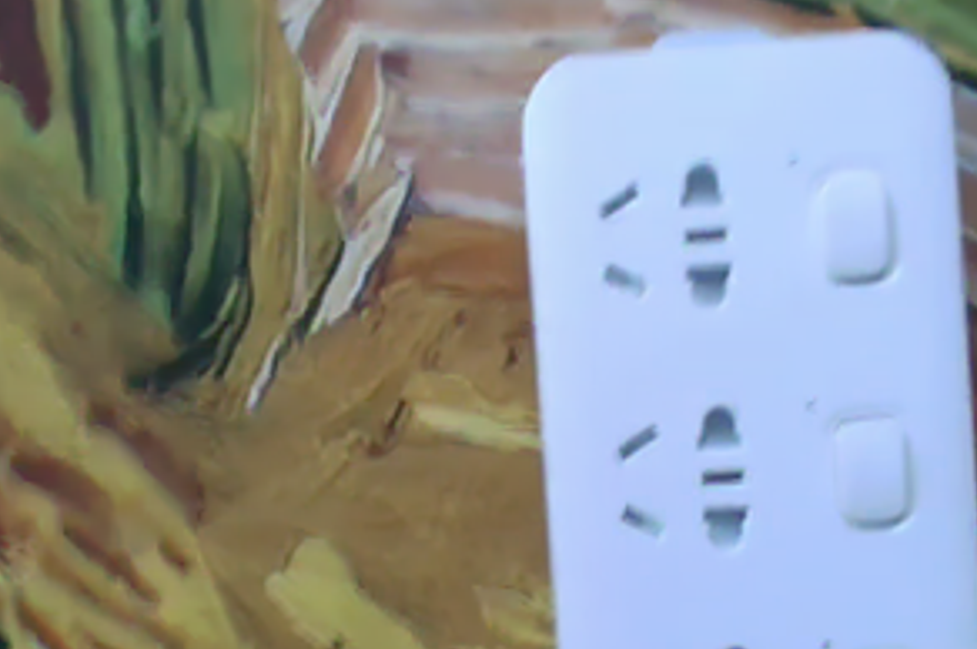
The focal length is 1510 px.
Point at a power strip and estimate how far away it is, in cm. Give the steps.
Pixel: (767, 466)
Edge pixels: (545, 502), (976, 473)
Apparent size = √((976 - 545)² + (502 - 473)²) = 432 px
Real size ≈ 7.3 cm
Depth = focal length × real size / apparent size = 1510 × 7.3 / 432 = 25.5 cm
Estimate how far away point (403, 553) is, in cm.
28.4
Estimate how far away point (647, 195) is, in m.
0.26
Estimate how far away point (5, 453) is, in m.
0.28
